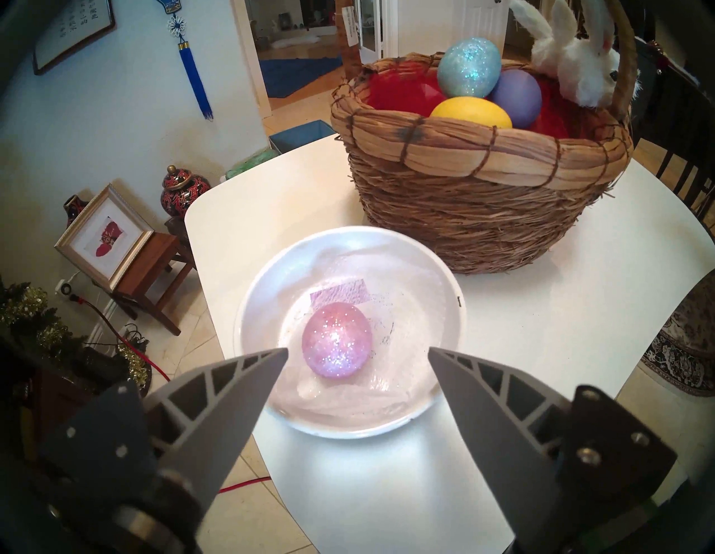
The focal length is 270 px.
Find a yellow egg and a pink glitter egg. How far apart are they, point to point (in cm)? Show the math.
Yellow egg: pixel (467, 108), depth ~ 15.3 cm
Pink glitter egg: pixel (336, 335), depth ~ 14.8 cm
Gap across the image ~ 15.6 cm
Depth gap = 15.3 - 14.8 = 0.5 cm
Total distance = sqrt(gap across the image**2 + depth gap**2) = sqrt(15.6**2 + 0.5**2) = 15.6 cm
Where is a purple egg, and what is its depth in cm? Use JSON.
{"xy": [517, 93], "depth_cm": 16.1}
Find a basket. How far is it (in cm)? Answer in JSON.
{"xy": [487, 197], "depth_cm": 15.4}
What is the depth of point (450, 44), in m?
2.304
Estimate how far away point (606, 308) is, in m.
0.201
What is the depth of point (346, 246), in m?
0.206
